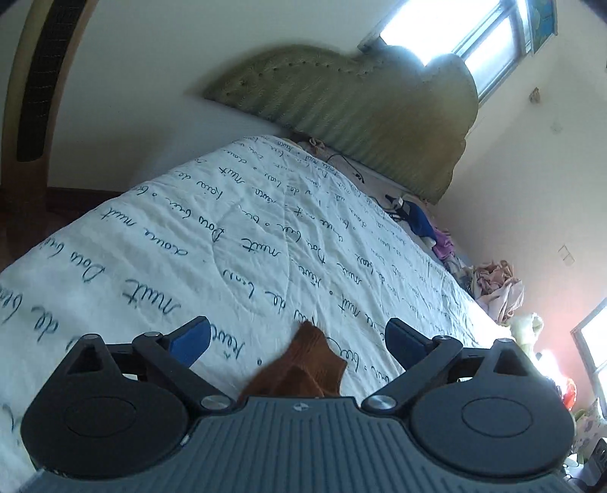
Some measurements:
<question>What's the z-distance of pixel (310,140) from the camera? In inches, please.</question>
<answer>Around 37.2 in.</answer>
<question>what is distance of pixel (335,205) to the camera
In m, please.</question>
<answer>Around 0.510 m.</answer>
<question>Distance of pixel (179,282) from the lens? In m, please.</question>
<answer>Around 0.209 m.</answer>
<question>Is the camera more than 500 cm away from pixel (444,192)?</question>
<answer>No.</answer>
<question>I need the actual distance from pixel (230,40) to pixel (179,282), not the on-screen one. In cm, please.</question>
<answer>Around 69.3 cm.</answer>
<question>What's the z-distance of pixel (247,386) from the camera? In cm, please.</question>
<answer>Around 19.1 cm.</answer>
